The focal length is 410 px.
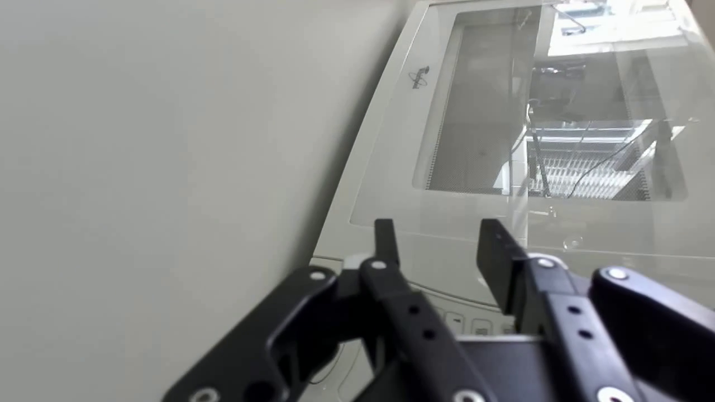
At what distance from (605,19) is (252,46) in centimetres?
38.5

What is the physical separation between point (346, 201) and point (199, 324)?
146 millimetres

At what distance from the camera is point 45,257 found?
13.9 cm

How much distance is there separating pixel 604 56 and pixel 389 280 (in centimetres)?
39.3

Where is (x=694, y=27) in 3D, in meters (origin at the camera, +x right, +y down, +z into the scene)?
(0.307, -0.161, 0.376)

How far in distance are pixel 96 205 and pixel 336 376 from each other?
0.161 meters

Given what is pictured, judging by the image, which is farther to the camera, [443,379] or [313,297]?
[313,297]

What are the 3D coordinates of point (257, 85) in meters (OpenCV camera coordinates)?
(-0.061, -0.071, 0.247)

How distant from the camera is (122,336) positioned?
17.0 centimetres

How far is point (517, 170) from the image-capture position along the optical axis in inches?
12.84

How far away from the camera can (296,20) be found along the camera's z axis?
0.936 ft

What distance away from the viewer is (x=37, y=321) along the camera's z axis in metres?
0.138

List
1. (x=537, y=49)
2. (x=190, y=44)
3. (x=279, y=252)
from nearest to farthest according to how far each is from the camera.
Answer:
(x=190, y=44) → (x=279, y=252) → (x=537, y=49)

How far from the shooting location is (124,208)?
167 millimetres

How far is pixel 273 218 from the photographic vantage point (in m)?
0.275

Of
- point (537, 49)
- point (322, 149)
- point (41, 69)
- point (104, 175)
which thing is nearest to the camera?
point (41, 69)

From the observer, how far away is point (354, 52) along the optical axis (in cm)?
39.2

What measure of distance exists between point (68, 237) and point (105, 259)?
1.8 cm

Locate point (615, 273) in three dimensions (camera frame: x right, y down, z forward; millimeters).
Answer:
(74, 20, 118)

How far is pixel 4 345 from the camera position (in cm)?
12.9

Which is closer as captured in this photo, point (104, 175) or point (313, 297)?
point (313, 297)

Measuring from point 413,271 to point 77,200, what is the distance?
0.192 m
